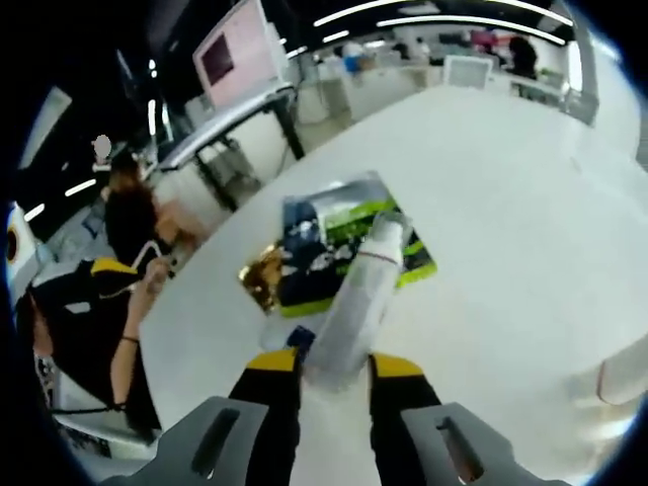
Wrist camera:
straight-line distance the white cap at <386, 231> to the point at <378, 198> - 0.084 meters
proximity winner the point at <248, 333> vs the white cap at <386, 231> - the white cap at <386, 231>
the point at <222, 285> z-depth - 0.204 meters
